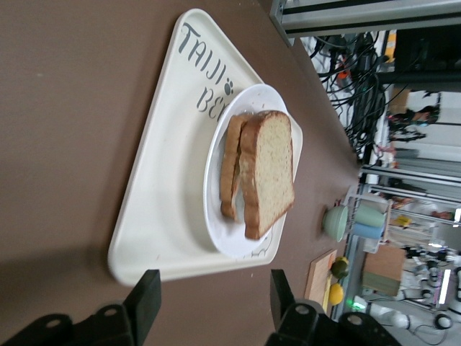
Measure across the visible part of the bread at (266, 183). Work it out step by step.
Real span ≈ 14.9 cm
Opposite edges: (264, 112), (268, 228)
Span in pixels = √((268 - 264)² + (228 - 112)²) = 116 px
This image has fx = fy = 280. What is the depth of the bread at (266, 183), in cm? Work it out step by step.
Distance from the camera = focal length × real span / span in pixels = 280 × 14.9 / 116 = 36.0 cm
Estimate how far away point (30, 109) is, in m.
0.177
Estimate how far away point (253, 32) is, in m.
0.385
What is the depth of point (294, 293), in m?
0.777
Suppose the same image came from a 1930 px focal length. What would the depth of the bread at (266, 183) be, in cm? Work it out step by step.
Distance from the camera = focal length × real span / span in pixels = 1930 × 14.9 / 116 = 247.9 cm
